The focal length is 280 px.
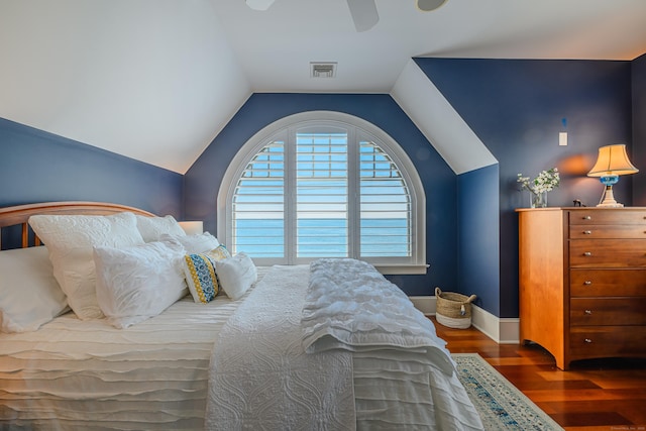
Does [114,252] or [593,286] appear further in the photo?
[593,286]

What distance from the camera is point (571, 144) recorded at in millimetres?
2631

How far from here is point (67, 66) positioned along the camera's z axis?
1.47 metres

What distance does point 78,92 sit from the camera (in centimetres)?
161

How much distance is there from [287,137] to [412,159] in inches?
60.5

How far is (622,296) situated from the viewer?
2.14m

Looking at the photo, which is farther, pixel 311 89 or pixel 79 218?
pixel 311 89

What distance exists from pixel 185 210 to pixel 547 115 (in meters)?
3.94

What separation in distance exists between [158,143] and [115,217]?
42.5 inches

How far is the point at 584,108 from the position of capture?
2.65 meters

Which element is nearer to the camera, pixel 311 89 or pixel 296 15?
pixel 296 15

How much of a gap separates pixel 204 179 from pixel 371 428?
121 inches

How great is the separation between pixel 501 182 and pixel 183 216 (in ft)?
11.3

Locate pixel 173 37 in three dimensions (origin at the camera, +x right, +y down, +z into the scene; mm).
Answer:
(-1016, -1204, 1886)

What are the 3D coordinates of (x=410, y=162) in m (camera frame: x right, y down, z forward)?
(1.04, -0.64, 3.33)

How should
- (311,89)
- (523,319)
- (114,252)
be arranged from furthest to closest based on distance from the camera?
(311,89)
(523,319)
(114,252)

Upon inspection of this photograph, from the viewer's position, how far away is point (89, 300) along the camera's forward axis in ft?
4.45

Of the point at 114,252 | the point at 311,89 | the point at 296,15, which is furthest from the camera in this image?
the point at 311,89

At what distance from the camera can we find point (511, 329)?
2594 millimetres

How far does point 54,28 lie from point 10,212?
91cm

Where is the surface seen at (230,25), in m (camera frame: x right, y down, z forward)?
(-0.72, -1.47, 2.16)

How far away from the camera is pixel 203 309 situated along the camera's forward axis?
4.91 ft

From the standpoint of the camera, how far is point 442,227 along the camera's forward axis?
3.33m
